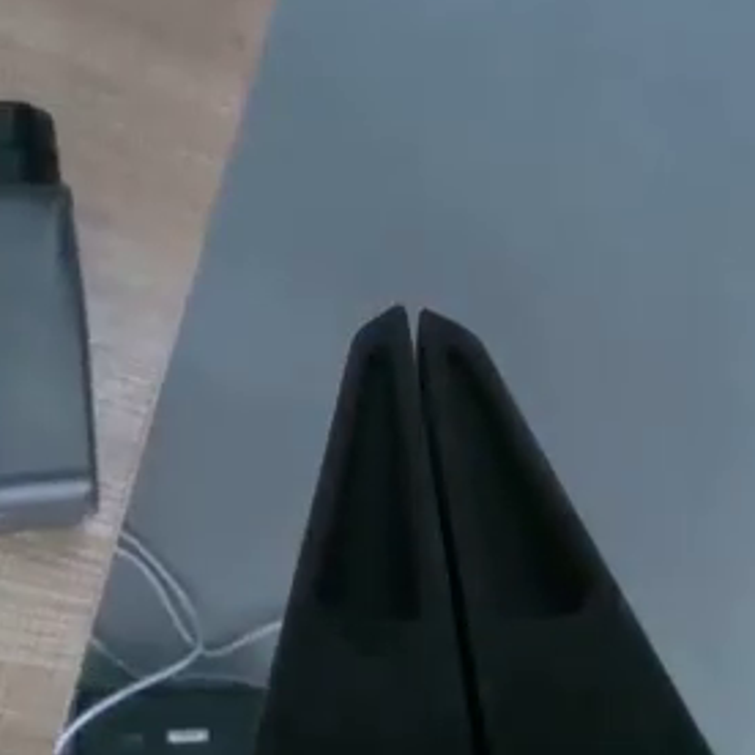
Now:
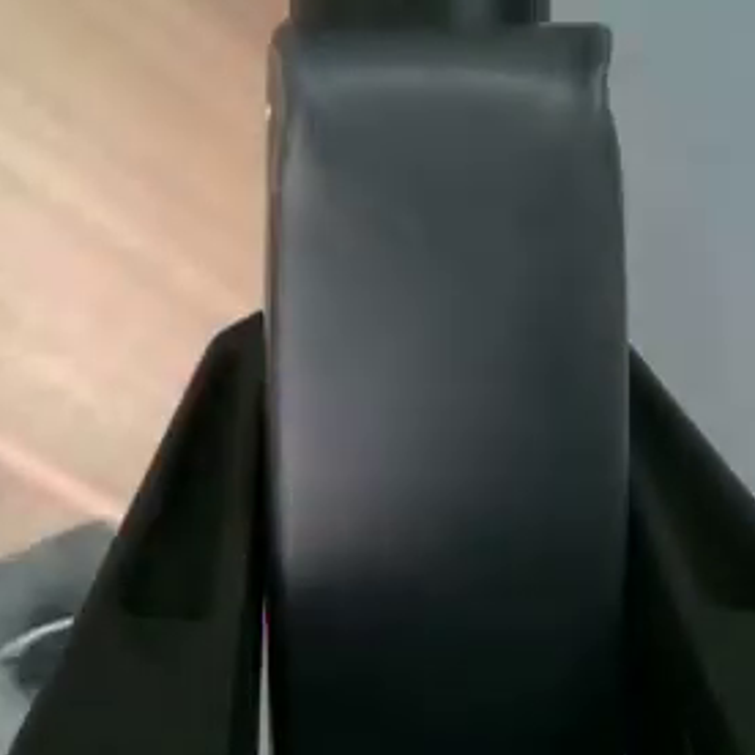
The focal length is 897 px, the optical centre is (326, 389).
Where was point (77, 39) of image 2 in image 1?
out of view
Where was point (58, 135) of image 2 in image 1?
out of view
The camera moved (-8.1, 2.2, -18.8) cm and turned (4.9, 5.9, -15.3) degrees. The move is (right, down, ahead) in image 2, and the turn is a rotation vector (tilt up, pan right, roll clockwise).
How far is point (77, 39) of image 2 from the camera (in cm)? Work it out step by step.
Same point in image 1: out of view, so can't triangulate
Depth by eye ≈ 49.0 cm
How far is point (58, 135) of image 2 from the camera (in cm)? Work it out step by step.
Same point in image 1: out of view, so can't triangulate
Depth by eye ≈ 47.0 cm
